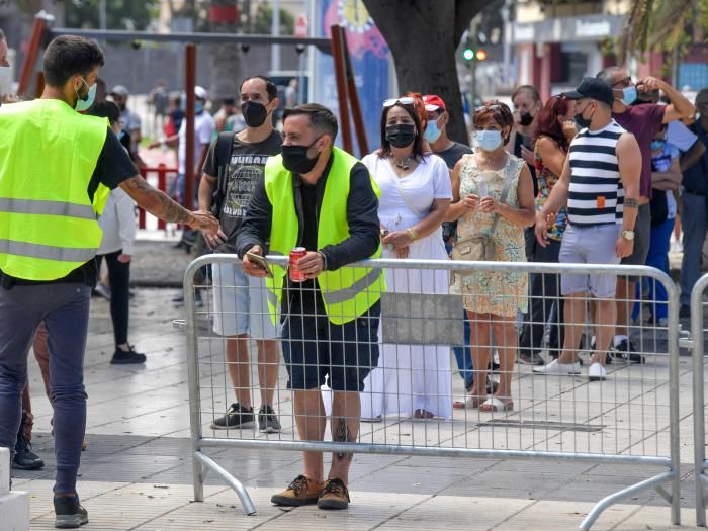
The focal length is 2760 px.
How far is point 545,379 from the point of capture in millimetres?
11570

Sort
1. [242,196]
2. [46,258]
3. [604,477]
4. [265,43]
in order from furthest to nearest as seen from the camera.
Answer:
[265,43] → [242,196] → [604,477] → [46,258]

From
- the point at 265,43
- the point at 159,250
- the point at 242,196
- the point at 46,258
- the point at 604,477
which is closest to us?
the point at 46,258

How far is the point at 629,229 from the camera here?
17090 millimetres

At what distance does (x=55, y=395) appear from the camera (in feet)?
37.0

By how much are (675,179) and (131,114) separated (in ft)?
84.6

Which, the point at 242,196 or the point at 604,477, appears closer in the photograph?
the point at 604,477

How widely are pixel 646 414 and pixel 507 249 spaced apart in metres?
4.77

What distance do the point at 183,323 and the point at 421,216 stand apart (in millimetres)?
3238

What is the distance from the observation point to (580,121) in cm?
1740

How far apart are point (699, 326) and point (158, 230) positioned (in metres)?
28.8

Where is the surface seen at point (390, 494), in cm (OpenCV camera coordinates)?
(16, 102, 1232)

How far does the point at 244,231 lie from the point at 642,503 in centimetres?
208

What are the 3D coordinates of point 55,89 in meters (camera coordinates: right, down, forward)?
(-1.22, -0.72, 11.27)

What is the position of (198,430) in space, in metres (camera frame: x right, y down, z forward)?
(-0.68, 0.72, 12.09)

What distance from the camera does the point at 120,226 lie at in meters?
18.5

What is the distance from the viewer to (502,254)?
16.3 meters

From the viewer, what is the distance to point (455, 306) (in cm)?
1158

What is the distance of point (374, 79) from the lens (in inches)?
1309

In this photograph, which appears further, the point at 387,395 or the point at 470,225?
the point at 470,225

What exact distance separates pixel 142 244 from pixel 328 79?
329cm

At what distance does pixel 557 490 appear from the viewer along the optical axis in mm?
12451

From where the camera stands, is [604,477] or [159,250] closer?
[604,477]
